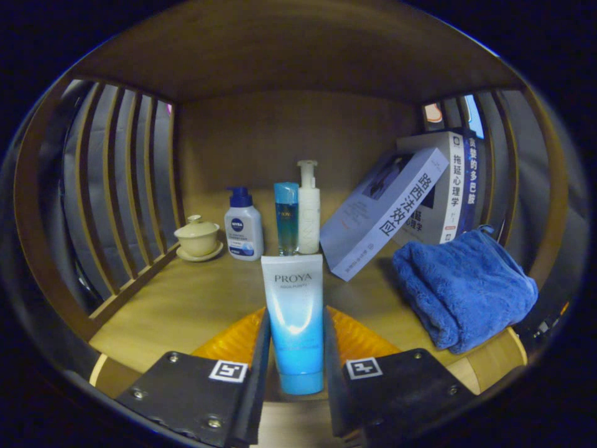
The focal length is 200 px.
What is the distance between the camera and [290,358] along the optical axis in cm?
10.7

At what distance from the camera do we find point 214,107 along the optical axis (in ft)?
1.070

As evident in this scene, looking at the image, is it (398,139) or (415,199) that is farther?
(398,139)

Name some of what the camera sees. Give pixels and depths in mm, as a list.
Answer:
- pale book [385,214]: 240 mm
- slim teal bottle [286,218]: 330 mm
- tall white pump bottle [308,208]: 339 mm
- dark blue pump [241,200]: 308 mm
- blue-and-white tube [293,317]: 119 mm

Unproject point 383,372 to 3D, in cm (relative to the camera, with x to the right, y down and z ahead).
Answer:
(3.3, 6.4, 5.2)

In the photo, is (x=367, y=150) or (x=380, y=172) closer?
(x=380, y=172)

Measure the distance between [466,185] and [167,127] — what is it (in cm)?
54.8

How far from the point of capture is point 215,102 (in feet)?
1.057

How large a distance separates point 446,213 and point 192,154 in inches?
18.55

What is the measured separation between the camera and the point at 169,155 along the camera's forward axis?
325 mm

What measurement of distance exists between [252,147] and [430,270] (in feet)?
1.221

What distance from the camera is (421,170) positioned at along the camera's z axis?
8.72 inches

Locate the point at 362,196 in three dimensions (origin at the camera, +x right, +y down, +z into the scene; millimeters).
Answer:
(112, -56, 341)

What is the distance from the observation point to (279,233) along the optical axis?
1.138 feet

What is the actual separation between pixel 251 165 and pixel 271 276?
0.311 m

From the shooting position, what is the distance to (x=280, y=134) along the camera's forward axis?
35.9cm

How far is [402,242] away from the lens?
1.230ft

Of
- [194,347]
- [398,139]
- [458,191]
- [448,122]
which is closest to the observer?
[194,347]
